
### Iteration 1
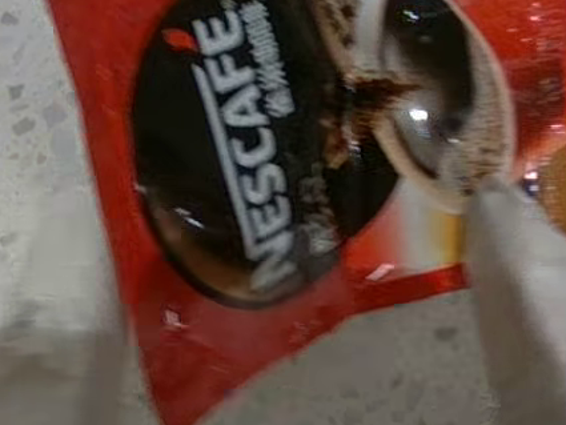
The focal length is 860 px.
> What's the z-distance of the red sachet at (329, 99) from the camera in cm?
11.8 cm

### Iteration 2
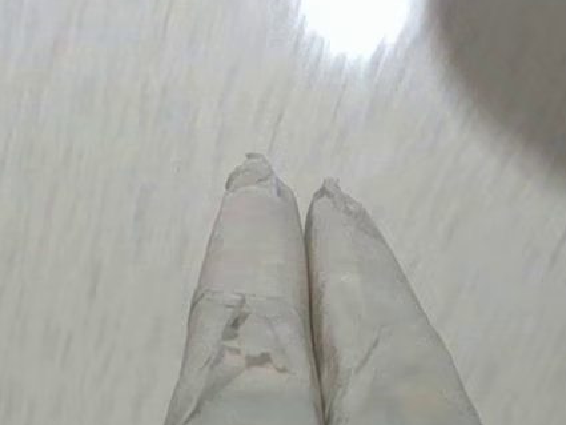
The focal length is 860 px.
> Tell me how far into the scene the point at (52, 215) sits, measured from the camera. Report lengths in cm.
23.4 cm
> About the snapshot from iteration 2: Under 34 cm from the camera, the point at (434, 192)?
yes
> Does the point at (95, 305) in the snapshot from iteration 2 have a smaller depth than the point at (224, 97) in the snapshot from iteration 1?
no
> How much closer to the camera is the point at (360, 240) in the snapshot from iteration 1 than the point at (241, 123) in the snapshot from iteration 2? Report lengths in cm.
10.8 cm
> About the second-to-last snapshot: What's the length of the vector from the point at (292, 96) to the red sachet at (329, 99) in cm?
0.5 cm
